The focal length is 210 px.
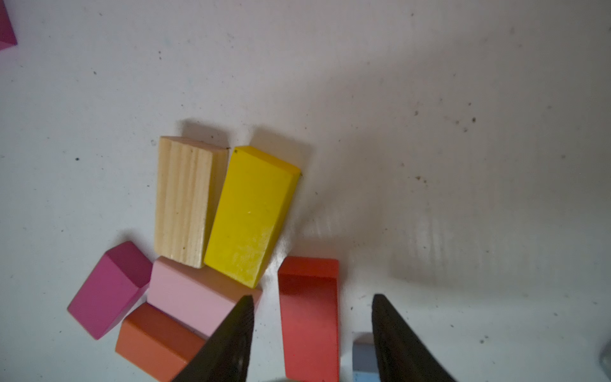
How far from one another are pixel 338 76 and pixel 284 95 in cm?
2.7

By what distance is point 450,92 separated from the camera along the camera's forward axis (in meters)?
0.092

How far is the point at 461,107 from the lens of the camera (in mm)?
92

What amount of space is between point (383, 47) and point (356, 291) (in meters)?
0.113

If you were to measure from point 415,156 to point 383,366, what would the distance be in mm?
84

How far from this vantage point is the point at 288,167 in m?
0.103

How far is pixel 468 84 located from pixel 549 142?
1.61 inches

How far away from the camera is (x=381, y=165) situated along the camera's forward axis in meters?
0.102

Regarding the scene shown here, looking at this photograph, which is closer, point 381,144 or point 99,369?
point 381,144

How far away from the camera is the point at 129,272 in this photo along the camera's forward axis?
124 mm

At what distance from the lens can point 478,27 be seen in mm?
86

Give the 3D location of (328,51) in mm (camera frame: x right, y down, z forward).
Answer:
(9, -57, 96)

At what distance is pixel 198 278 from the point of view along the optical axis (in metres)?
0.119

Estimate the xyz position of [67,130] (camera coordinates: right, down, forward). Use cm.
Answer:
(-14.2, -3.1, 12.5)

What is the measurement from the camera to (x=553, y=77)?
85 millimetres

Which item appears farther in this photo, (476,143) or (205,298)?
(205,298)

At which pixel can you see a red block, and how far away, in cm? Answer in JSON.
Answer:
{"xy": [308, 317], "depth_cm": 11.3}

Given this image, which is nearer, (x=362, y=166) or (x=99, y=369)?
(x=362, y=166)
